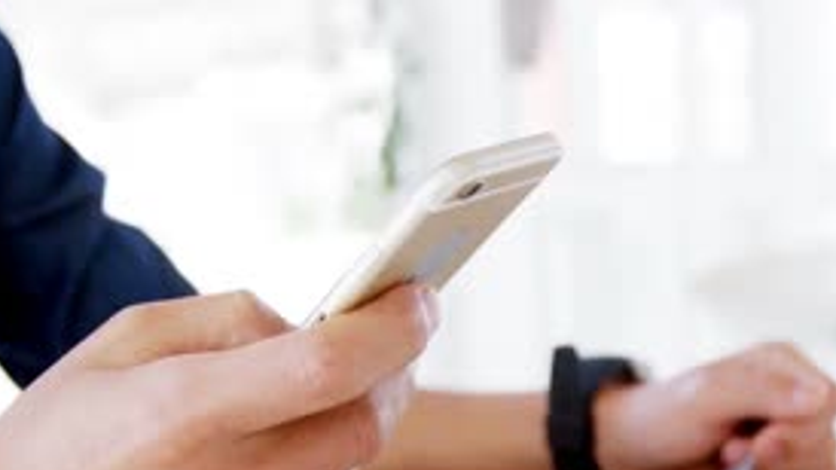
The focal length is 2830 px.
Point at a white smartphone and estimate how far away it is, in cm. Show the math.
Pixel: (446, 221)
Endpoints: (306, 325), (553, 138)
Span in the image = √((553 − 306)² + (325 − 138)²) = 310 px
Actual span ≈ 9.5 cm
Distance from the camera = focal length × actual span / span in the image = 2830 × 9.5 / 310 = 86.7 cm
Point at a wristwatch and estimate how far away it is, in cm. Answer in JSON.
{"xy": [578, 407], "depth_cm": 126.9}
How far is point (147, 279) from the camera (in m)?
1.332
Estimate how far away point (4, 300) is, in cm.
135.6
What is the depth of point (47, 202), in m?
1.329
